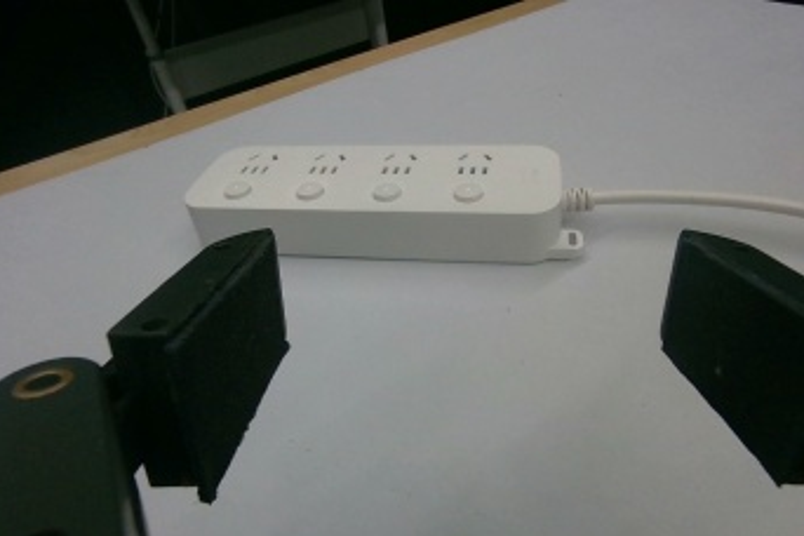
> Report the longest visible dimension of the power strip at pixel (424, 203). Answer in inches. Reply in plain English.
The true length of the power strip at pixel (424, 203), not its pixel size, is 7.6 inches.
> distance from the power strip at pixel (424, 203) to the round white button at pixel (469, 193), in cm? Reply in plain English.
Straight-line distance, the power strip at pixel (424, 203) to the round white button at pixel (469, 193): 2.3 centimeters.
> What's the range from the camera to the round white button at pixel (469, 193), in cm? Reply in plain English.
The estimated depth of the round white button at pixel (469, 193) from the camera is 25.2 centimeters.
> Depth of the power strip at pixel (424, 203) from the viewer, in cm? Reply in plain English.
The camera sees the power strip at pixel (424, 203) at a depth of 25.3 centimeters.
